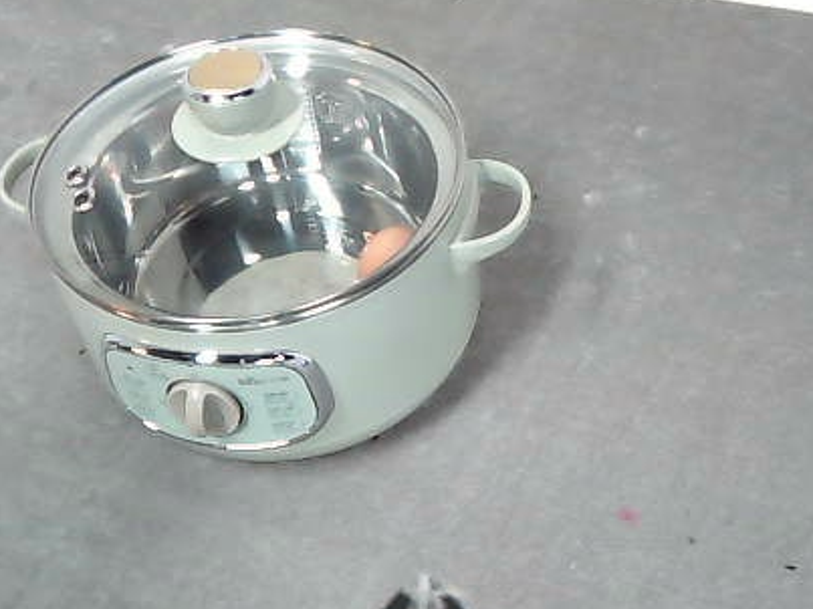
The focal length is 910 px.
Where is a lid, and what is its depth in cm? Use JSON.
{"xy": [247, 182], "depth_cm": 58.8}
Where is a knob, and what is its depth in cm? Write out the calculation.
Position in the image: (206, 410)
Edge pixels: (170, 409), (241, 409)
Apparent size = 241 - 170 = 71 px
Actual size: about 3.8 cm
Depth = focal length * actual size / apparent size = 910 * 3.8 / 71 = 48.7 cm
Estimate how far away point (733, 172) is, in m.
0.67
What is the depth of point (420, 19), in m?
0.80
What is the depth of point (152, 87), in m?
0.54
